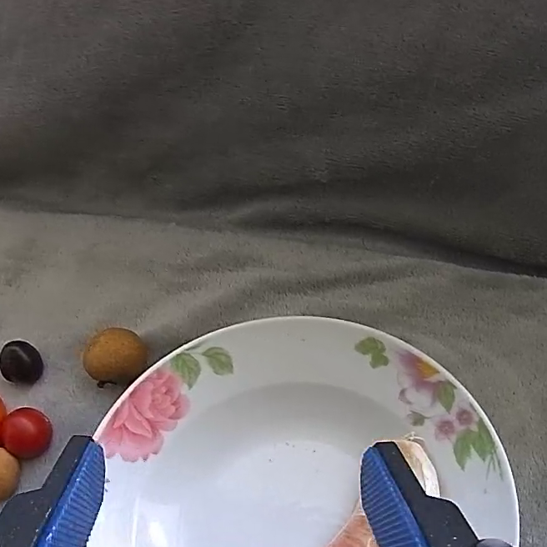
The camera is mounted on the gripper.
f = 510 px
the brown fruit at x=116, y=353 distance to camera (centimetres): 23.2
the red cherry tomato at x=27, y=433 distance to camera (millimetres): 225
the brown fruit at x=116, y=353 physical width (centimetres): 3.1
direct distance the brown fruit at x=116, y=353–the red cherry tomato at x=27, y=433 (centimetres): 5.8
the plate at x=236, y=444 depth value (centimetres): 22.2
